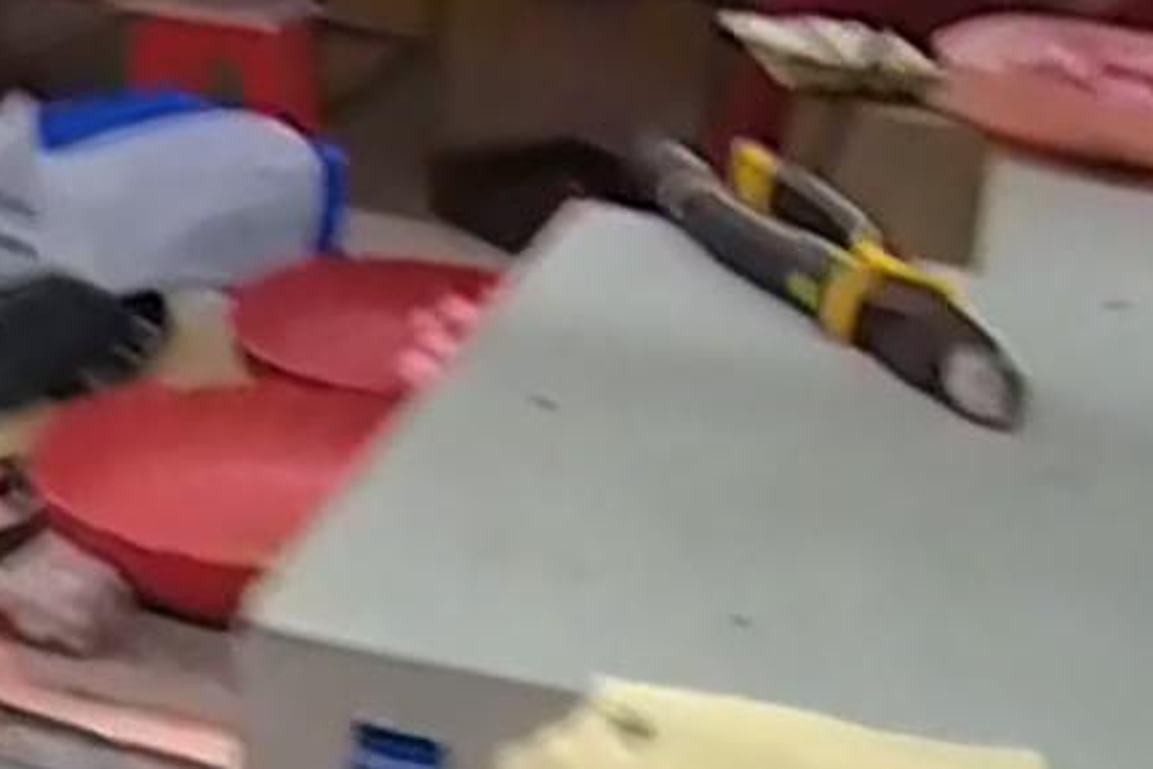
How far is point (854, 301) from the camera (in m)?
0.522
